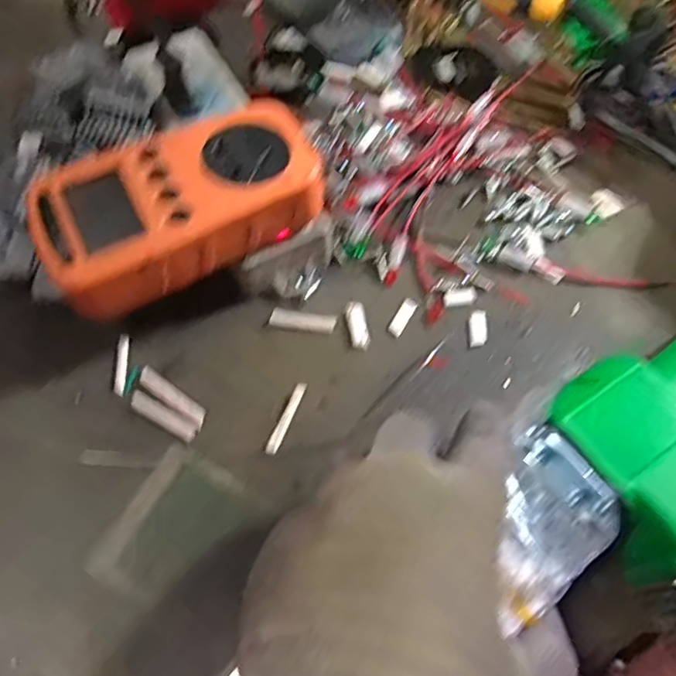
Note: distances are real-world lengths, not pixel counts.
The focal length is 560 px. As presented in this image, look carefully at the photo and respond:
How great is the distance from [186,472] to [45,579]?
70 millimetres

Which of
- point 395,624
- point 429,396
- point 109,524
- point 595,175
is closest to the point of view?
point 395,624

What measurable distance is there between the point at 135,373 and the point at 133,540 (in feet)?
0.261

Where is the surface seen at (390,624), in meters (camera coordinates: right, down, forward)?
(0.014, 0.076, 0.147)

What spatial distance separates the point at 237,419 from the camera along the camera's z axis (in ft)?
0.884

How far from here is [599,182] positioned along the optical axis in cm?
35.1

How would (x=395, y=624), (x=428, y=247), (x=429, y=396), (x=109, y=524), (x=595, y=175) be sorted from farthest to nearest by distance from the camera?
(x=595, y=175)
(x=428, y=247)
(x=429, y=396)
(x=109, y=524)
(x=395, y=624)

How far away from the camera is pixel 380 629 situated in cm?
14.7

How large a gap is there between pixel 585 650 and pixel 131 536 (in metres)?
0.198

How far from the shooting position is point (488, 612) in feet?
0.507

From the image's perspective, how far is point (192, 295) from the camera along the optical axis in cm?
29.8

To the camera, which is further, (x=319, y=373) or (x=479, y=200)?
(x=479, y=200)

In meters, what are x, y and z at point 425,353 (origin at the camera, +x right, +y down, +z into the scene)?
(0.045, 0.008, 0.291)

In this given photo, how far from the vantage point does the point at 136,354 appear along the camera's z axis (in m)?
0.283

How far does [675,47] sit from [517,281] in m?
0.248

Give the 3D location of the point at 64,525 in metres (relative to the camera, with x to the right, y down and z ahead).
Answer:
(-0.120, 0.083, 0.246)

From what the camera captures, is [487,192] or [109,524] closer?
[109,524]

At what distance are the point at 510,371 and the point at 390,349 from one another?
6.1 cm

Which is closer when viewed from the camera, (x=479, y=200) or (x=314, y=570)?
(x=314, y=570)

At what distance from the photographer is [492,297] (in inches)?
12.09

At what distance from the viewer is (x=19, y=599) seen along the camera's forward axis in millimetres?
231

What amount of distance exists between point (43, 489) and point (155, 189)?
0.145 m

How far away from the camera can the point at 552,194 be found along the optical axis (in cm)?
33.8
